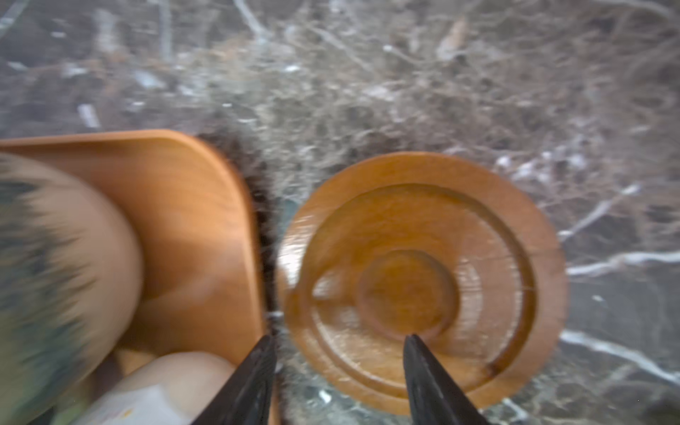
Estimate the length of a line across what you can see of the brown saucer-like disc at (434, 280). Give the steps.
Actual span ~ 10.9 cm
Endpoints: (278, 294), (564, 269)
Apparent span = sqrt((564 - 278)**2 + (294 - 269)**2) = 287 px
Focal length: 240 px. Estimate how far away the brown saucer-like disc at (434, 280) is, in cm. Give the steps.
Distance = focal length * actual span / apparent span = 240 * 10.9 / 287 = 9.1 cm
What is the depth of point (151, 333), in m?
0.143
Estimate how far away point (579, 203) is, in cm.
8.4
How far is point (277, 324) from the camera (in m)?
0.125
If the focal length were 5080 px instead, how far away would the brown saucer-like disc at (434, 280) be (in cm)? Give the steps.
Distance = focal length * actual span / apparent span = 5080 * 10.9 / 287 = 192.9 cm
